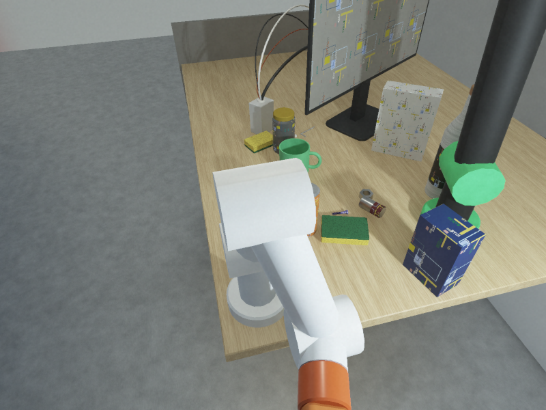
### What is the depth value of the sponge located at 259,141 in mm? No need to be exact.
1149 mm

### Which is farther out, the battery located at 372,206 or the surface at 249,251?
the battery located at 372,206

### Find the depth of the box located at 405,119. In mm, please. No need to be exact.
1033 mm

